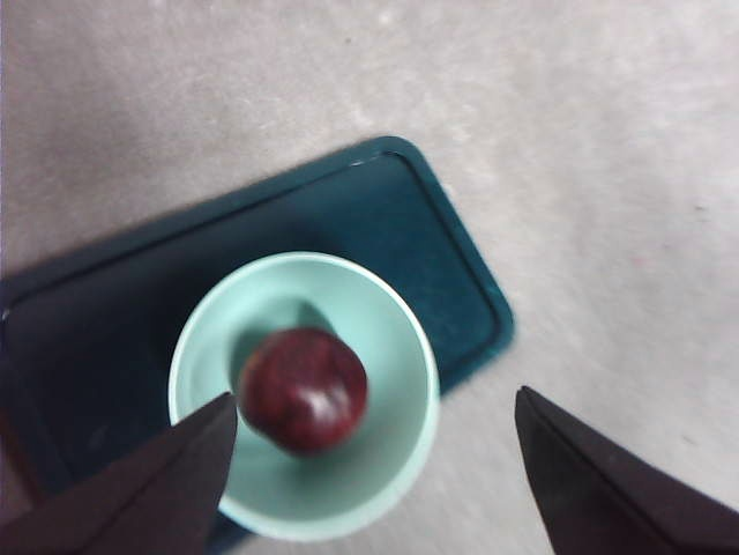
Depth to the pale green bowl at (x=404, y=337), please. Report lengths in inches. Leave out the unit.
10.6
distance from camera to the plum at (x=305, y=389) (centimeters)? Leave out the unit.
24.8
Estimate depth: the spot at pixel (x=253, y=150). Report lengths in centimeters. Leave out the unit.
31.9
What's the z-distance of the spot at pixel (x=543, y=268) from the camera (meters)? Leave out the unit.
0.376
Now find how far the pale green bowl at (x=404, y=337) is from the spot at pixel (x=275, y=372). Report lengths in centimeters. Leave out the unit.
6.7
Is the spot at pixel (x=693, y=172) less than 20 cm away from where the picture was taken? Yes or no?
No.
